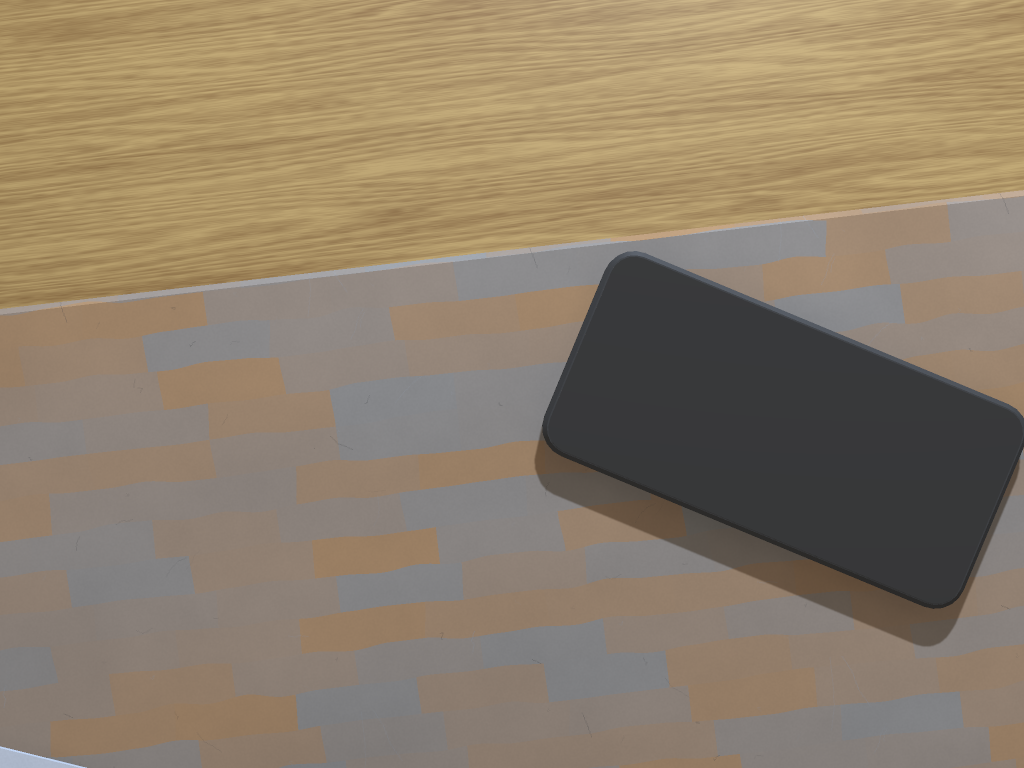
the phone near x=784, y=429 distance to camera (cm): 62.0
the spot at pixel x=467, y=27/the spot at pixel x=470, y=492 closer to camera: spot at pixel x=470, y=492
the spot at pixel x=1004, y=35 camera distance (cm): 143.5
